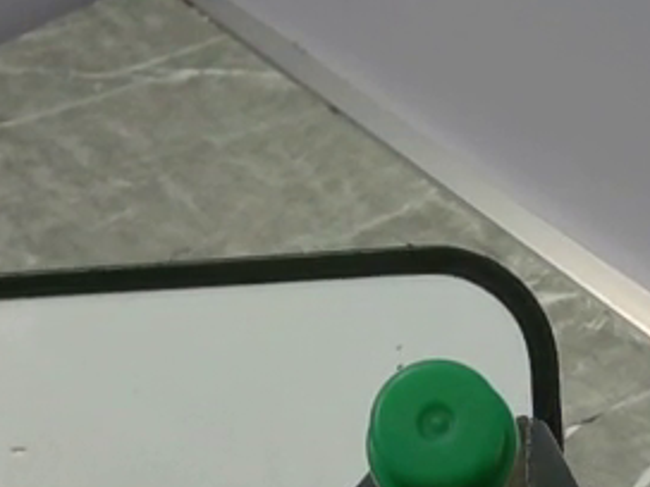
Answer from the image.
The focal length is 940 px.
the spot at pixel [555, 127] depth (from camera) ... 44.2 centimetres
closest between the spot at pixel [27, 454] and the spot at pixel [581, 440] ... the spot at pixel [27, 454]
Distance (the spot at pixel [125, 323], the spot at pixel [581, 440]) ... 22.8 centimetres
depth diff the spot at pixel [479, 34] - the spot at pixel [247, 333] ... 25.4 centimetres
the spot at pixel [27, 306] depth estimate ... 21.7 centimetres
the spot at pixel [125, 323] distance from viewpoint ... 21.1 centimetres
